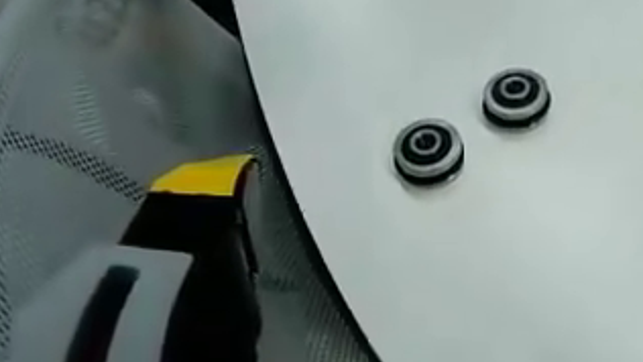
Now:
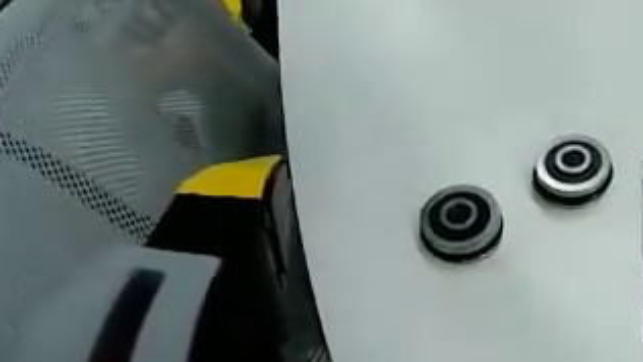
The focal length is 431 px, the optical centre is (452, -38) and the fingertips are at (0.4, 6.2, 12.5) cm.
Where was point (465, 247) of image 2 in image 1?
[433, 170]
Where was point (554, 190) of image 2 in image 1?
[501, 115]
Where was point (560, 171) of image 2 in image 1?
[505, 98]
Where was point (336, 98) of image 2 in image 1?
[298, 61]
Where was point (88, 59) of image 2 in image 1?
[79, 53]
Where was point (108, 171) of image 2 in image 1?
[114, 151]
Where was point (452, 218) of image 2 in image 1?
[420, 146]
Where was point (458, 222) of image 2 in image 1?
[426, 149]
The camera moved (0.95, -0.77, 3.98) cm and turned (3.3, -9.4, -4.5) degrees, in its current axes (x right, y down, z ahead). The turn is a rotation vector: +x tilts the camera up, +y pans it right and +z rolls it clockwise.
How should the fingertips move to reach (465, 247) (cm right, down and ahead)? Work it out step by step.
Match in image 1: (433, 170)
Lens distortion: too large to triangulate
Depth ≈ 17.1 cm
Right of the camera ≈ 0.6 cm
Down from the camera ≈ 13.5 cm
Offset = (right, down, depth) − fingertips = (0.6, 13.5, 17.1) − (0.4, 6.2, 12.5) = (0.2, 7.3, 4.6) cm
Would closing now pinch that exact spot? no
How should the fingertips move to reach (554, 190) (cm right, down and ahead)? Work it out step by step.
Match in image 1: (501, 115)
Lens distortion: too large to triangulate
Depth ≈ 19.4 cm
Right of the camera ≈ 5.2 cm
Down from the camera ≈ 11.6 cm
Offset = (right, down, depth) − fingertips = (5.2, 11.6, 19.4) − (0.4, 6.2, 12.5) = (4.8, 5.4, 6.9) cm
Would closing now pinch that exact spot? no
